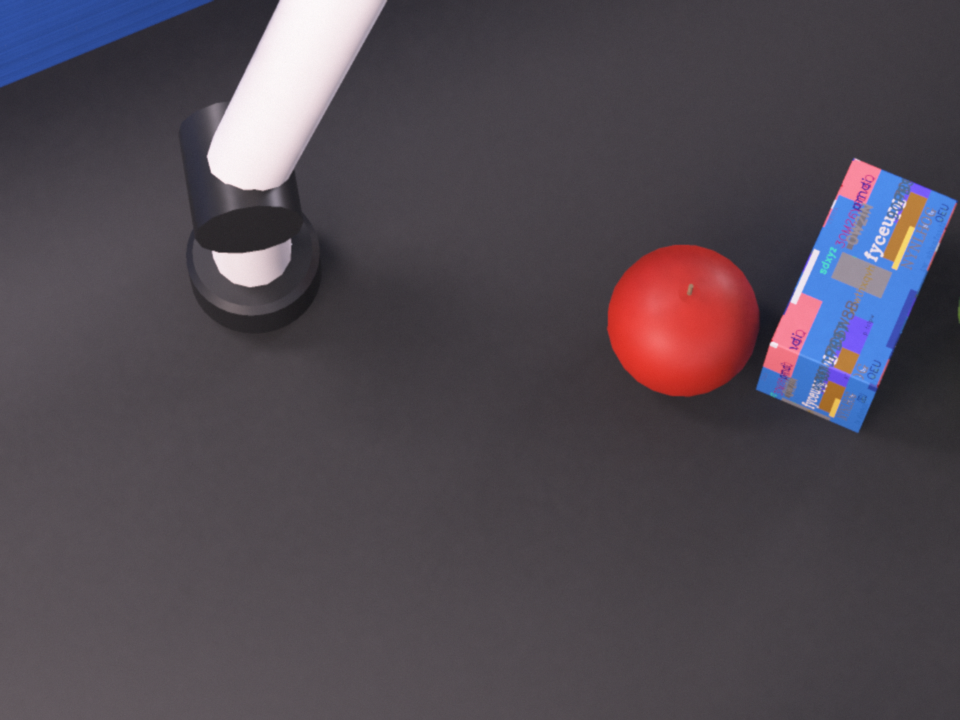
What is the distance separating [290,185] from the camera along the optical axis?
4.561ft

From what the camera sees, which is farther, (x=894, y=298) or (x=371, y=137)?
(x=371, y=137)

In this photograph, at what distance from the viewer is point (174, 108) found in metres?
1.567

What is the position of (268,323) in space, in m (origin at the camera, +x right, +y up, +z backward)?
(-0.119, 0.021, -1.500)

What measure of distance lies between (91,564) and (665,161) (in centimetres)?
40.6

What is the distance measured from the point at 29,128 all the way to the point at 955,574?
23.30 inches

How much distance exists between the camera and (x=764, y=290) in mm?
1530

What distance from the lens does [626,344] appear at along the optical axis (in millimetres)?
1457

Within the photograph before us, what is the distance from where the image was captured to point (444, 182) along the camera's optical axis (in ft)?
5.091

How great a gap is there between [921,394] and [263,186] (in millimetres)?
402

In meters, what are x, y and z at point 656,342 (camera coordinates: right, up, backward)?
(0.096, 0.009, -1.445)

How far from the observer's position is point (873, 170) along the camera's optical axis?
1.479 m

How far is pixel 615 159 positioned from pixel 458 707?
34.1 centimetres

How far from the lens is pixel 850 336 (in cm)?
144.2

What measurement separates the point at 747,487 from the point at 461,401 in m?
0.168

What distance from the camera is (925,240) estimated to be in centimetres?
146.3

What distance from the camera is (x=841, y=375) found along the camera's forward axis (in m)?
1.438

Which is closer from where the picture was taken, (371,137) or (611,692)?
(611,692)

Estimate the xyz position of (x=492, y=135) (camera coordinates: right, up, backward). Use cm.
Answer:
(0.7, 13.2, -156.3)

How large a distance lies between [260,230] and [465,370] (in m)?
0.171
